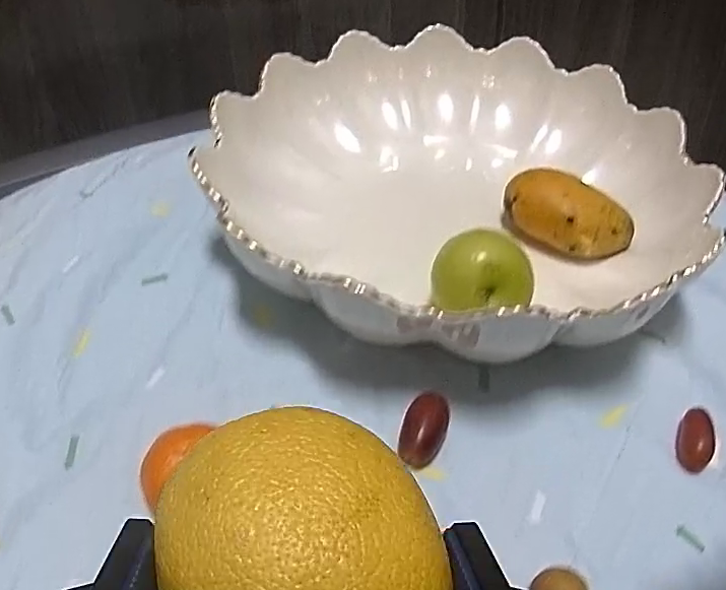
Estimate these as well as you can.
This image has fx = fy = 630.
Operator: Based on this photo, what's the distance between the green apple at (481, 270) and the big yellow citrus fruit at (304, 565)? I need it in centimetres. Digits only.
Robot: 20.2
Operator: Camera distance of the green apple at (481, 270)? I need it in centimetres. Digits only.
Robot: 27.1
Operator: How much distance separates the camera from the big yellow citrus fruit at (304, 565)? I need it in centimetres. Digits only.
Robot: 8.4
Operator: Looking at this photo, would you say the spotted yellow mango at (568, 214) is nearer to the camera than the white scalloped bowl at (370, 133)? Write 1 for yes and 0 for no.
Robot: 1
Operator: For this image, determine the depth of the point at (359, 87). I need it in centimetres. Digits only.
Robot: 41.0
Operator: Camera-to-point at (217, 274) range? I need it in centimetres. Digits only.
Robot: 33.7
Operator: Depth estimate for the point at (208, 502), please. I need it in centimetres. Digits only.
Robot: 9.2
